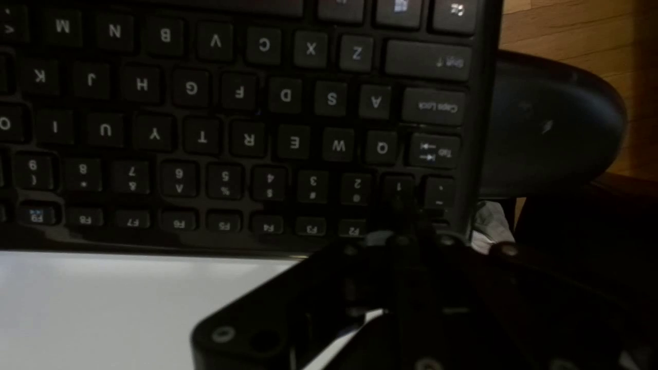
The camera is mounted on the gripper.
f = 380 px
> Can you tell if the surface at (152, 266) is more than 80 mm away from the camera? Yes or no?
Yes.
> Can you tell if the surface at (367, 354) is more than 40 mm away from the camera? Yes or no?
Yes.
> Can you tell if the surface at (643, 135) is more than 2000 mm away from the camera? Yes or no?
No.
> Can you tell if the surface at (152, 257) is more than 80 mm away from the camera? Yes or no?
Yes.
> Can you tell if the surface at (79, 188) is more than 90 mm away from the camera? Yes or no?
Yes.
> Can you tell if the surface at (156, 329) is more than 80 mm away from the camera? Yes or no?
Yes.
